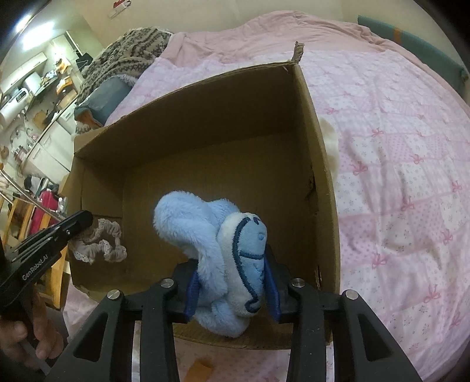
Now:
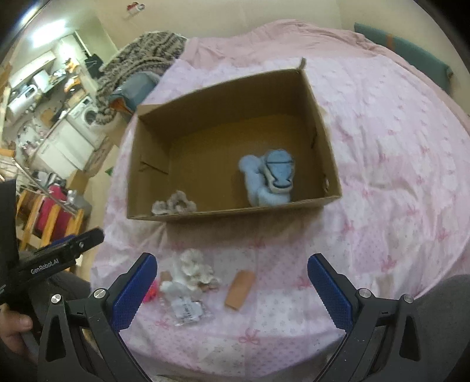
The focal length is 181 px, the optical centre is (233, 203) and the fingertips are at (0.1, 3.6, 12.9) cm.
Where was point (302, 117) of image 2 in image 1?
[297, 143]
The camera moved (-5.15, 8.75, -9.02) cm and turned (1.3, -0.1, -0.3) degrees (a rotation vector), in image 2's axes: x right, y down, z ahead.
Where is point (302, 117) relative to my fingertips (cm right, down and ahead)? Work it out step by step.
Match in image 1: (297, 143)
Lens distortion: too large to triangulate
Depth by eye ≈ 27.3 cm
Right of the camera ≈ 11.9 cm
Down from the camera ≈ -15.0 cm
From the fingertips = (right, down, depth) - fingertips = (11.9, -15.0, 27.3) - (0.1, 3.6, 12.9) = (11.8, -18.6, 14.4) cm
Would closing now pinch that exact spot? no
